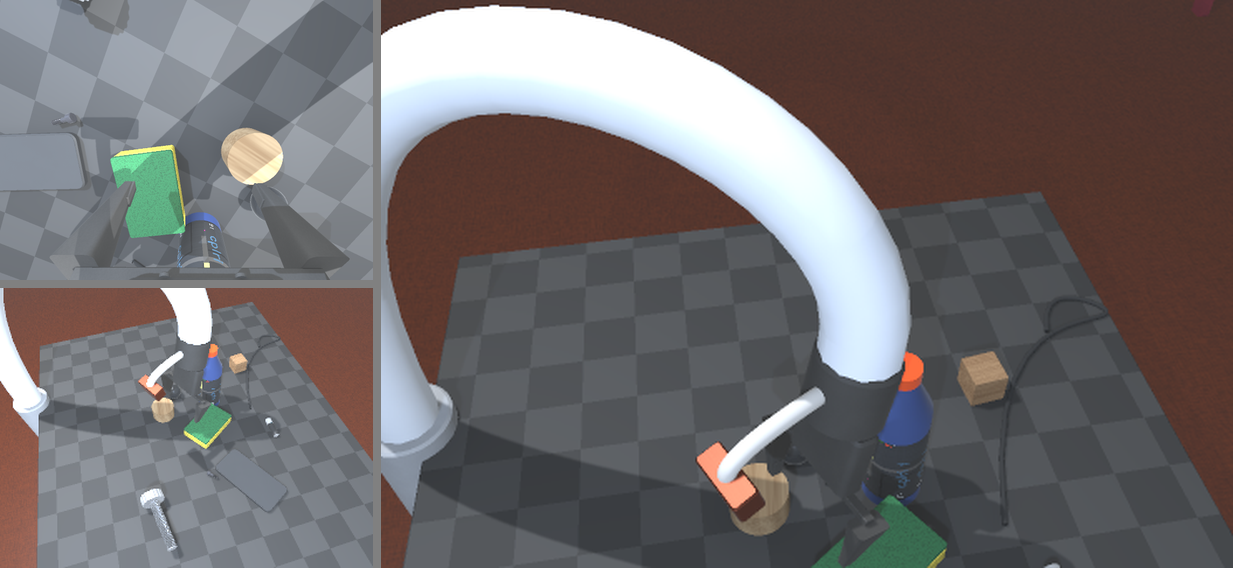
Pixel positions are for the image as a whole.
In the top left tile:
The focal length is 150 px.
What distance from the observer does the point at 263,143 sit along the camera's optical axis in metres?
0.154

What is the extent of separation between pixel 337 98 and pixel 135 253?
1.086 feet

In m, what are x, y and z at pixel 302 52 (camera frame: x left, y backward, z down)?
(-0.123, -0.164, -0.093)

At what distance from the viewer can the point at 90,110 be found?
0.182m

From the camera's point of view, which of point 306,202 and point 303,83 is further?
point 306,202

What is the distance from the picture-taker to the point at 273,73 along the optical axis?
0.170 meters

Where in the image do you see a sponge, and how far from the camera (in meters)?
(152, 191), 0.176 meters

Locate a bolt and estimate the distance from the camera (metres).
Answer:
(68, 118), 0.173 metres

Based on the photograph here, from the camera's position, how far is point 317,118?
0.590 feet

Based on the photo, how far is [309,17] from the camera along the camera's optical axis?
15.7 cm

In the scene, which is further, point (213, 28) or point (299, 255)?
point (213, 28)

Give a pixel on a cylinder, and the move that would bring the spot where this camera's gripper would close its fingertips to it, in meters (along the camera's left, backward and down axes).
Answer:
(251,156), offset (-0.060, -0.030, -0.022)

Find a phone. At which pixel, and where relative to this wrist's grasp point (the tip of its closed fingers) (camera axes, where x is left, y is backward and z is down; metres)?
(41,162), offset (0.184, -0.061, -0.011)

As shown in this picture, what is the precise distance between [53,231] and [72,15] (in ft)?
0.909

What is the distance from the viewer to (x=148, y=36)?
0.163 m

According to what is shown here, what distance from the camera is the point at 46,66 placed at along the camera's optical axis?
172mm

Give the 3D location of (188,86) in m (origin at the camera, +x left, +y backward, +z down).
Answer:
(-0.002, -0.174, -0.060)

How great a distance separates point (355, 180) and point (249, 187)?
0.133 meters

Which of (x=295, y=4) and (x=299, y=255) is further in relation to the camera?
(x=295, y=4)

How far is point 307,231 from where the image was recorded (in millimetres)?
84

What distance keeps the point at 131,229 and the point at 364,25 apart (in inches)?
13.28
